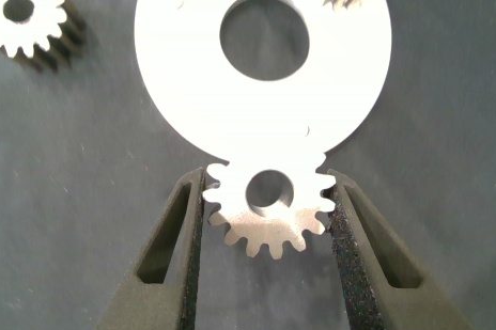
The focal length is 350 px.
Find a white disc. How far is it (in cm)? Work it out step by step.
Position in the image: (236, 113)
Opposite edges: (143, 80), (384, 80)
Size in pixels = 384 − 143 = 241 px
Actual size ≈ 13.3 cm
Depth = focal length × actual size / size in pixels = 350 × 13.3 / 241 = 19.3 cm
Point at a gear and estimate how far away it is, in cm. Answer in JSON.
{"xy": [32, 28], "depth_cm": 15.8}
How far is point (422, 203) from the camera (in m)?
0.203
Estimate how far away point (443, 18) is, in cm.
20.2
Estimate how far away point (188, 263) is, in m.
0.082
